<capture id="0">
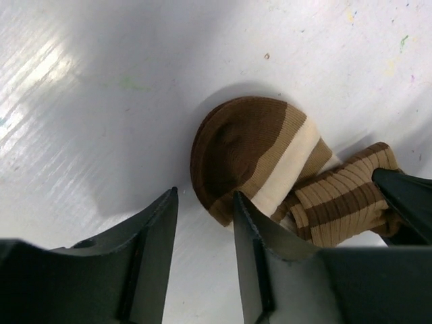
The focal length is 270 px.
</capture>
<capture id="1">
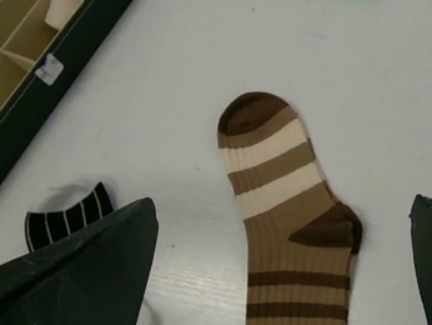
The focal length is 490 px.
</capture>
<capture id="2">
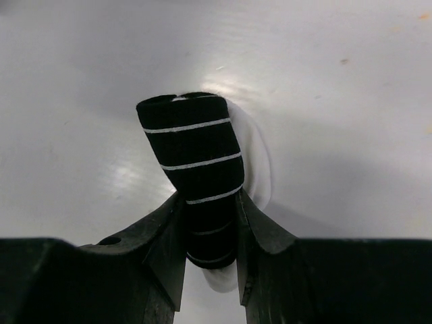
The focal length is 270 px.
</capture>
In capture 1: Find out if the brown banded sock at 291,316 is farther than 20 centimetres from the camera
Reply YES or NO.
YES.
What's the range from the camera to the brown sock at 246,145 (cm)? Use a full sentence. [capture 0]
The depth at the brown sock at 246,145 is 15.0 centimetres.
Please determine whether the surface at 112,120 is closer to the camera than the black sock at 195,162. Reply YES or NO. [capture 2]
NO.
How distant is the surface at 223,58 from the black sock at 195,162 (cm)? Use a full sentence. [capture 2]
The real-world distance between the black sock at 195,162 and the surface at 223,58 is approximately 7.0 centimetres.
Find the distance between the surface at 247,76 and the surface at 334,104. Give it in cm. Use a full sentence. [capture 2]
Between the surface at 247,76 and the surface at 334,104, the distance is 5.0 centimetres.
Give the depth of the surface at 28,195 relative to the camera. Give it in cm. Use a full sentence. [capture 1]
In camera coordinates, the surface at 28,195 has a depth of 53.1 centimetres.
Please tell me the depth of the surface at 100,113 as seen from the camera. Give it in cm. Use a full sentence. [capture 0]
The surface at 100,113 lies at roughly 12.2 centimetres from the camera.
